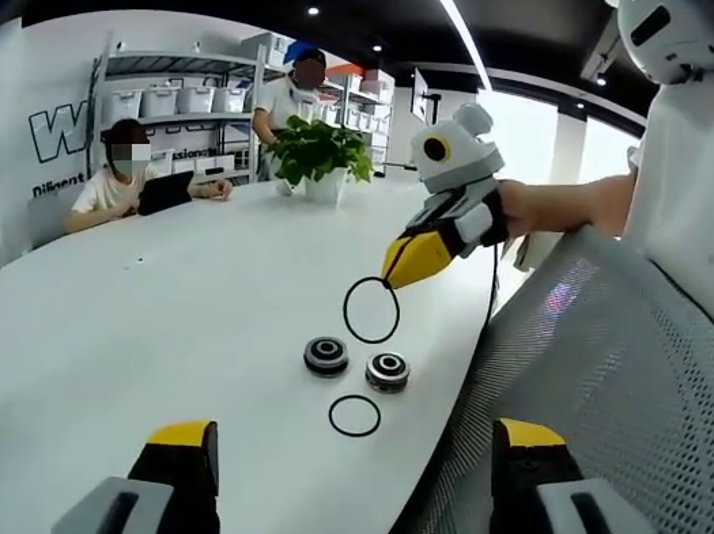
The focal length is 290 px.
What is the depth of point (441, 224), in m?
0.207
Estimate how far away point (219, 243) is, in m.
0.545
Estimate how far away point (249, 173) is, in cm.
233.3
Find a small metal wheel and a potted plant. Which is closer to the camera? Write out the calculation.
Small metal wheel: at (324, 351), depth: about 27.4 cm
Potted plant: at (318, 154), depth: about 83.1 cm
Depths: 27.4 < 83.1
Closer: small metal wheel
